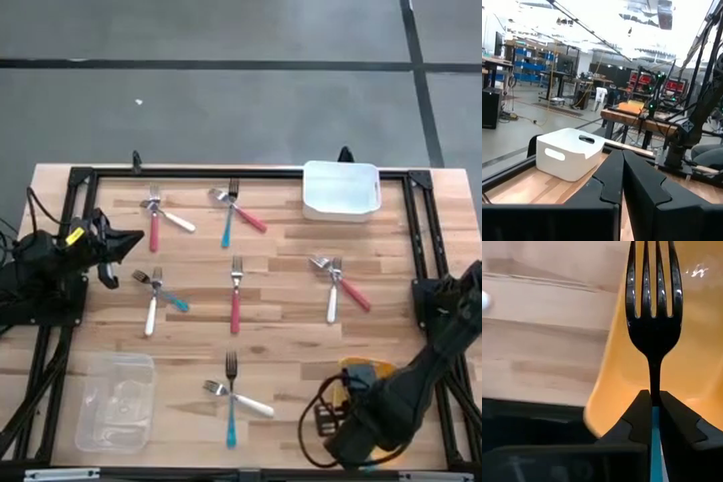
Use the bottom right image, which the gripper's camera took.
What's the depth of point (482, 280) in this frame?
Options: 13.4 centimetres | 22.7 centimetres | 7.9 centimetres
22.7 centimetres
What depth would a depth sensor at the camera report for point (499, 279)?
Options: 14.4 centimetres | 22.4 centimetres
22.4 centimetres
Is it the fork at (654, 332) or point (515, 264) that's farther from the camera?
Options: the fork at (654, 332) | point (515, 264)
point (515, 264)
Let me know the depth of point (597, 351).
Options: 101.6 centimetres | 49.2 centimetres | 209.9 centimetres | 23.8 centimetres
23.8 centimetres
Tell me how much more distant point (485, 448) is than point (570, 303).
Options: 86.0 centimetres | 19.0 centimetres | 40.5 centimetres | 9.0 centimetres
9.0 centimetres
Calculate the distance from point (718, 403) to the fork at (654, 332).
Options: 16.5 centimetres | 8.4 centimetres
16.5 centimetres
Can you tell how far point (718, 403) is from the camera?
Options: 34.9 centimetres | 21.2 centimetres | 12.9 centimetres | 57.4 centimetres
21.2 centimetres
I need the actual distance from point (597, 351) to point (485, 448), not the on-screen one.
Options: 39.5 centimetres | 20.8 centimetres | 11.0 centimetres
20.8 centimetres
